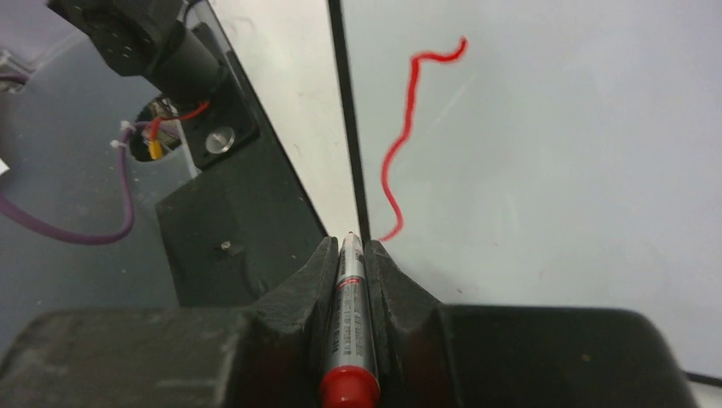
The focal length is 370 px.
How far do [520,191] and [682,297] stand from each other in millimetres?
89

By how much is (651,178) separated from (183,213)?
13.07 inches

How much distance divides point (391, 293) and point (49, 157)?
0.51 meters

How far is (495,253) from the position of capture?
0.611ft

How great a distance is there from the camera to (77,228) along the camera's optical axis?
369mm

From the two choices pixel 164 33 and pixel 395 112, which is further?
pixel 164 33

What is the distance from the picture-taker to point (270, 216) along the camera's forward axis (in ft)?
0.99

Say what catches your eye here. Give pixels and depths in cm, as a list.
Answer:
- red end cap (350, 388): 6.7 cm

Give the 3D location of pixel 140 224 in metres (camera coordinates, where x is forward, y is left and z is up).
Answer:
(0.344, 0.204, -0.020)

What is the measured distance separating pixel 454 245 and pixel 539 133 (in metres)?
0.07

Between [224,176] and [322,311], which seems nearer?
[322,311]

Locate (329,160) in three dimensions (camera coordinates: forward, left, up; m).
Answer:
(0.309, 0.024, 0.036)

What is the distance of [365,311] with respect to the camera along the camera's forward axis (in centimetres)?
9.3

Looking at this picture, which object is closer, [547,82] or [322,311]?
[322,311]

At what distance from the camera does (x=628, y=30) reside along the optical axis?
12.3cm

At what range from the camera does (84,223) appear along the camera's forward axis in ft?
1.21

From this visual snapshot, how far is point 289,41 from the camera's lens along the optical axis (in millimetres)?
380

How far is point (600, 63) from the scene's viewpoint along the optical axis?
13.0 centimetres
